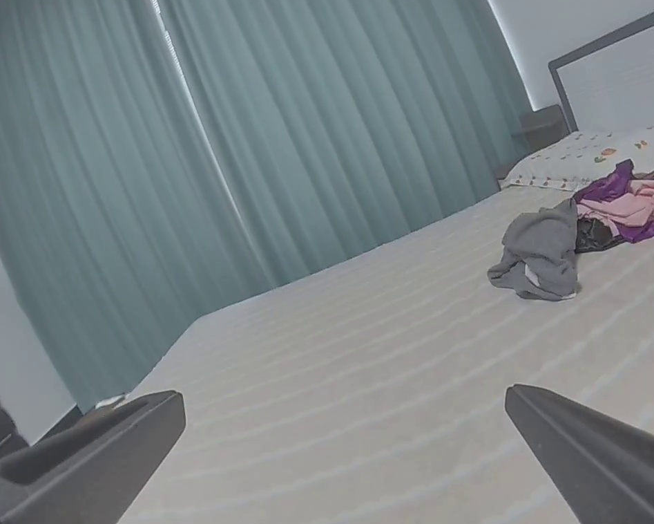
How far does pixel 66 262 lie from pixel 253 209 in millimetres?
1232

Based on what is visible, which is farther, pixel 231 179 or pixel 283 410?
pixel 231 179

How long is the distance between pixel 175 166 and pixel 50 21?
1280mm

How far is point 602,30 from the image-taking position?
947 mm

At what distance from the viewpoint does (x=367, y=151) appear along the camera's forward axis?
1739 millimetres

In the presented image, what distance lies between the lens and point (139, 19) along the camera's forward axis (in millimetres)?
1532

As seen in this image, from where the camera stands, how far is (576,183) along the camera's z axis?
0.965 m

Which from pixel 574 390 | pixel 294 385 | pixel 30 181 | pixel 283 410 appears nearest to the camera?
pixel 574 390

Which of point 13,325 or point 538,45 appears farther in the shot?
point 13,325

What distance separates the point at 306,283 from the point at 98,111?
1502mm

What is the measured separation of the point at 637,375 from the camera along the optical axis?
1.101 ft

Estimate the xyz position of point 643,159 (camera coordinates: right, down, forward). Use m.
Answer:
(0.907, -0.267, 0.779)

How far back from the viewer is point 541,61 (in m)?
1.399

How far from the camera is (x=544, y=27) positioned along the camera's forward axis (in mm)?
1243

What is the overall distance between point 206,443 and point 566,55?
1.819 m

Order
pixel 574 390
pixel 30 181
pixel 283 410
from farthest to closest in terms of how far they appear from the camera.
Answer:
pixel 30 181, pixel 283 410, pixel 574 390

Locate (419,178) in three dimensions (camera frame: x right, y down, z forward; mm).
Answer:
(479, -424, 1777)

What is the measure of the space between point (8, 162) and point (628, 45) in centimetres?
317.4

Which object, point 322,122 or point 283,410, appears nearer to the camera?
point 283,410

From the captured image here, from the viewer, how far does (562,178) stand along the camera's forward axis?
1.047 metres

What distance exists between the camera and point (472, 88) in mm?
1661

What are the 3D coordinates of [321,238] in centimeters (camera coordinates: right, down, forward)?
(-2.8, -12.2, 184.6)

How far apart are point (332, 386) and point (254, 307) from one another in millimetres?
832
